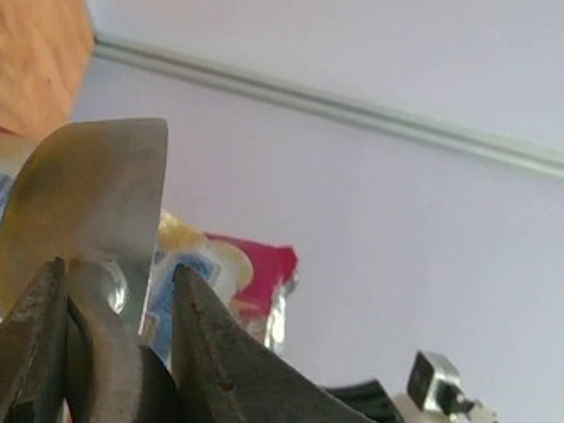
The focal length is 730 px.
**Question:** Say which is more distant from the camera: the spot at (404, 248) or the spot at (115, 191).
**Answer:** the spot at (404, 248)

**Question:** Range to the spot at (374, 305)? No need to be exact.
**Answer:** 107 cm

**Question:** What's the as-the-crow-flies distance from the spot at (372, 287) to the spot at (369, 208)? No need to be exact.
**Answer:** 11 cm

